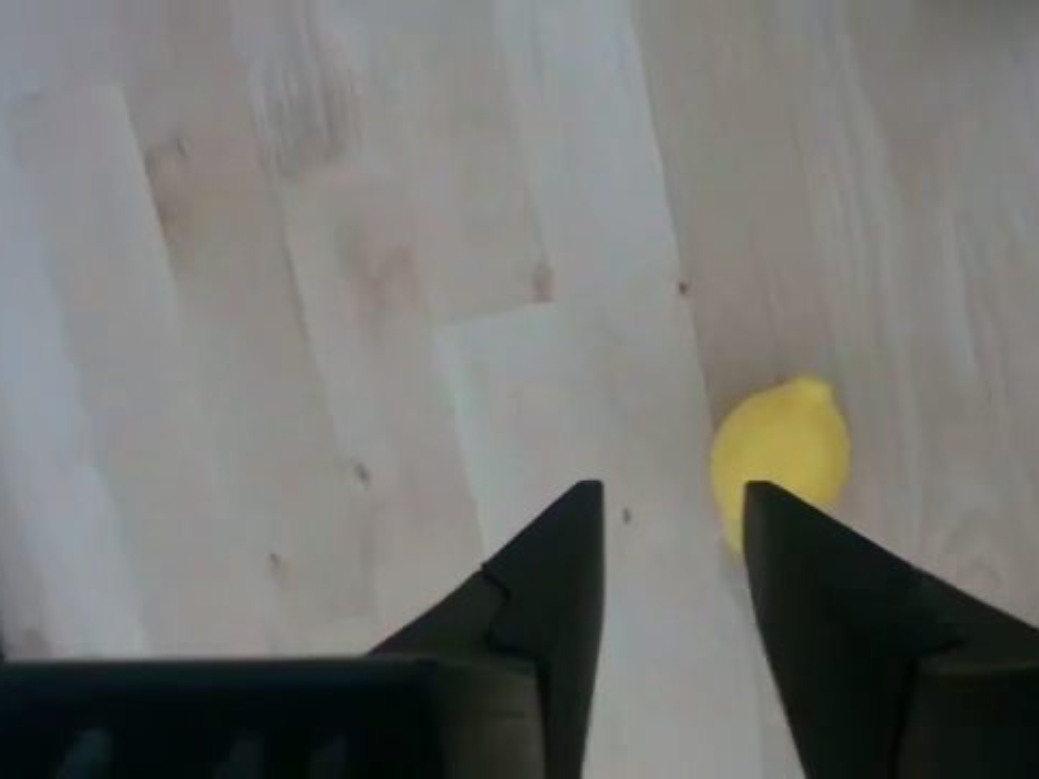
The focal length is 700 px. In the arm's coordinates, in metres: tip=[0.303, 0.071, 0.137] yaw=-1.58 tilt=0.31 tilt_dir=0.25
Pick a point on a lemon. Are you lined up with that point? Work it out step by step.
Lemon: at (778, 451)
Going straight down, the gripper lands at: (678, 430)
Gap right in the image ≈ 0.029 m
Gap up in the image ≈ -0.003 m
Image right, in the arm's axes = (cos(yaw), sin(yaw)) = (cos(-1.58), sin(-1.58)) = (-0.009, -1.000)
Image up, in the arm's axes = (-sin(yaw), cos(yaw)) = (1.000, -0.009)
Move = gap right × image right + gap up × image up = 0.029 × (-0.009, -1.000) + (-0.003) × (1.000, -0.009) = (-0.003, -0.029) m
New position = tip + move = (0.303, 0.071) + (-0.003, -0.029) = (0.300, 0.042) m
Distance to move = √((-0.003)² + (-0.029)²) = 0.029 m
Lined up (within 0.02 m)? 0.029 ≥ 0.02, so no
